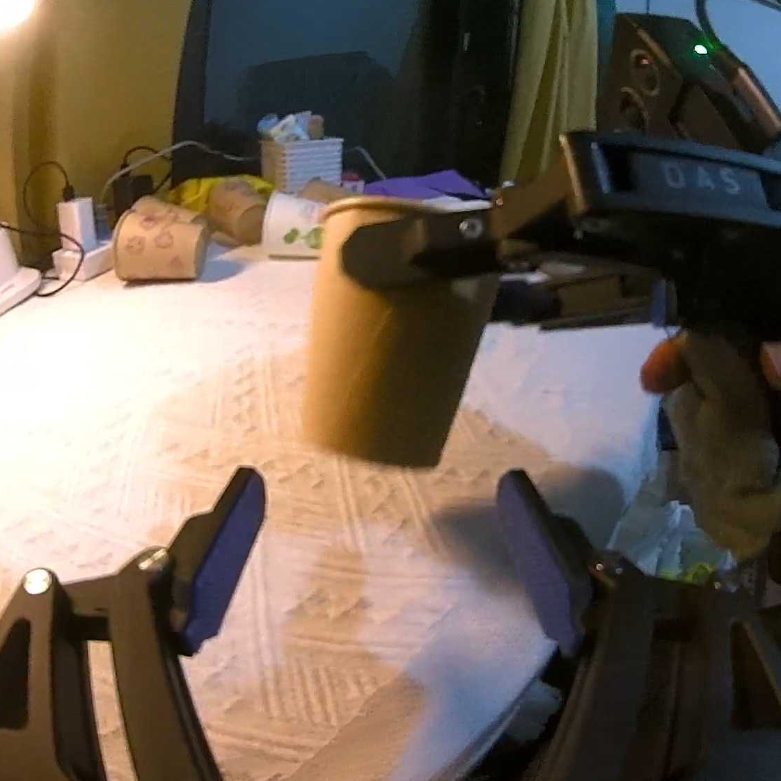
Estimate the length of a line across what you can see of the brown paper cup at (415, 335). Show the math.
True span ~ 5.1 cm
Edges: (312, 320), (478, 344)
Span in the image = sqrt((478 - 312)**2 + (344 - 320)**2) = 168 px
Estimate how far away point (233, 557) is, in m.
0.089
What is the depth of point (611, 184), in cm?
6.3
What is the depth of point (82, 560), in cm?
13.5
